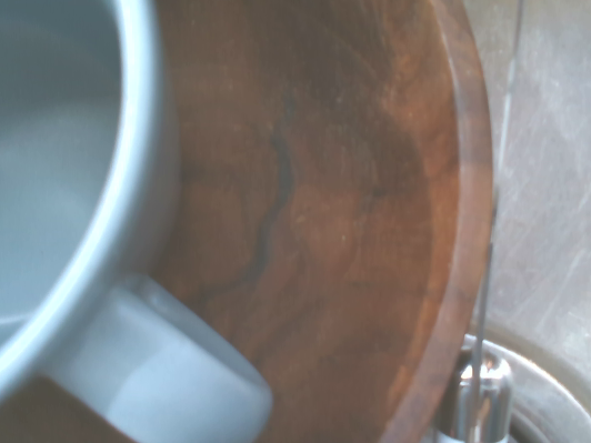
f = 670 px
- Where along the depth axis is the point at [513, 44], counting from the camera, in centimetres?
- 16.1 centimetres.
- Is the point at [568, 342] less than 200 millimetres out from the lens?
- Yep.
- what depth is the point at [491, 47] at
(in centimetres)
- 16.1 centimetres.
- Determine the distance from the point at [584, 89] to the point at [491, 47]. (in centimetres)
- 2.4 centimetres.
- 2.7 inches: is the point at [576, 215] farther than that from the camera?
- Yep.
